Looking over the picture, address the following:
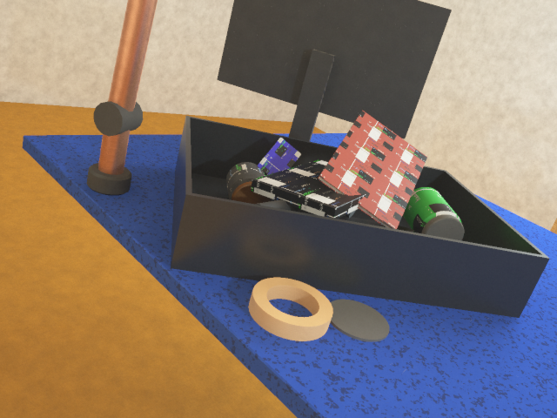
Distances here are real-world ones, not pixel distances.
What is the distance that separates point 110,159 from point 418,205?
0.562 meters

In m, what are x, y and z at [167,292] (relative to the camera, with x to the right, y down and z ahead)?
(-0.455, 0.341, 2.244)

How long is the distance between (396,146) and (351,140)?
0.106 m

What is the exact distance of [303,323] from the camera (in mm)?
715

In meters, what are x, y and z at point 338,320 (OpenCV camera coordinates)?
(0.085, 0.159, 0.782)

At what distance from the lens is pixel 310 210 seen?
0.891 m

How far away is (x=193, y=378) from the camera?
72.05 inches

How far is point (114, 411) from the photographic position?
5.312ft

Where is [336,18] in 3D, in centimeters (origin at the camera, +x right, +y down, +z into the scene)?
(14.0, -46.0, 132.4)

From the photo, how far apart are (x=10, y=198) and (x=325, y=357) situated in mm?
2347

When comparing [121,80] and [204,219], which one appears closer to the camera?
[204,219]

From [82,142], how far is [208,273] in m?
0.524

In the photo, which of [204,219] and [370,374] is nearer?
[370,374]

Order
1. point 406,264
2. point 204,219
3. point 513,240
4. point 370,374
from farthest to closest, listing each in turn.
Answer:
1. point 513,240
2. point 406,264
3. point 204,219
4. point 370,374

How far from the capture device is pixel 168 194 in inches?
40.63

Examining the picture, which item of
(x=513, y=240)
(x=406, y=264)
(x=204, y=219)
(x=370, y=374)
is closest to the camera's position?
(x=370, y=374)

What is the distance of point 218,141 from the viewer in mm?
1135

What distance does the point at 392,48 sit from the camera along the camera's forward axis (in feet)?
4.317

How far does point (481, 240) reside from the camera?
42.10 inches

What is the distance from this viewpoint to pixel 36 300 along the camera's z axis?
78.05 inches

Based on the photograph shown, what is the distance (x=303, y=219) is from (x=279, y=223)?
1.38 inches

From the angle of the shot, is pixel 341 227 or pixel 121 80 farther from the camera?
pixel 121 80

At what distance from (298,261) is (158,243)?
22.2 cm
